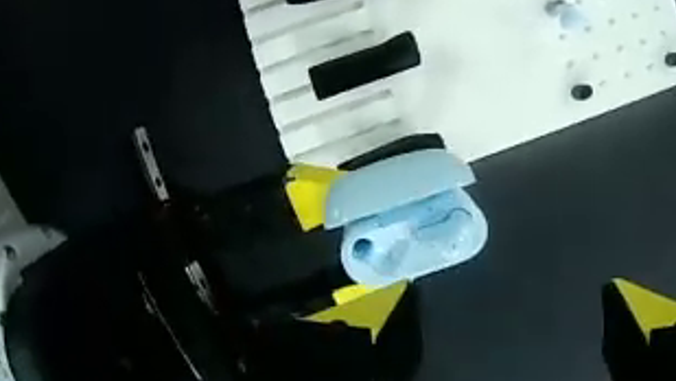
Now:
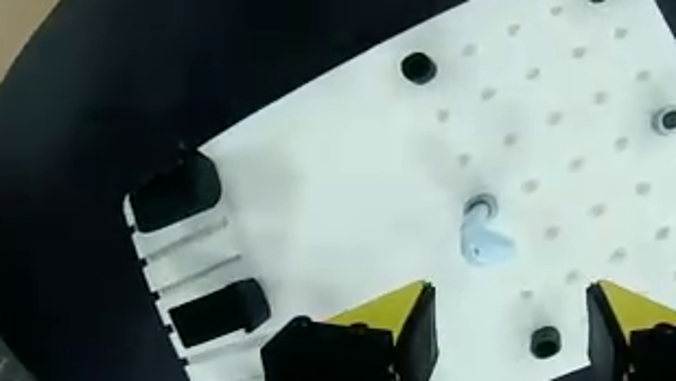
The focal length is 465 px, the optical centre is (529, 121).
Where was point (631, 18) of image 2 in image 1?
out of view
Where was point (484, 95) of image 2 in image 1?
out of view
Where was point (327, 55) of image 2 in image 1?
out of view
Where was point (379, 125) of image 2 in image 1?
out of view
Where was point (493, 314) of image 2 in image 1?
[551, 73]
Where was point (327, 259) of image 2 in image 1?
[448, 31]
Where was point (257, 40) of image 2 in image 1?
out of view
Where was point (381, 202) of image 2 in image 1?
out of view
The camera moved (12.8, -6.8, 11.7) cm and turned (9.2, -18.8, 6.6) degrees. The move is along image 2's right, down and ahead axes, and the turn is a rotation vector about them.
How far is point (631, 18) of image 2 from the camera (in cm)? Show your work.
In image 1: out of view, so can't triangulate
Depth by eye ≈ 18.4 cm
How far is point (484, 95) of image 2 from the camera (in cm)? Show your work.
In image 1: out of view, so can't triangulate
Depth by eye ≈ 18.4 cm
